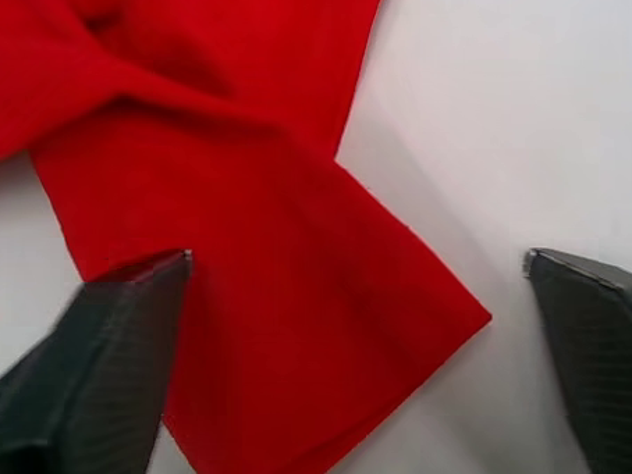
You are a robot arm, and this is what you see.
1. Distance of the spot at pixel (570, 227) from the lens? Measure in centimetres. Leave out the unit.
9.9
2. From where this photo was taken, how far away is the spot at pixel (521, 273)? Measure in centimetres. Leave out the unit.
9.9
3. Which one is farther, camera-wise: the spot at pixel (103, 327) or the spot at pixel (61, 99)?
spot at pixel (61, 99)
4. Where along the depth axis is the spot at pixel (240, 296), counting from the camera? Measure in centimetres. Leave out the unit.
10.3
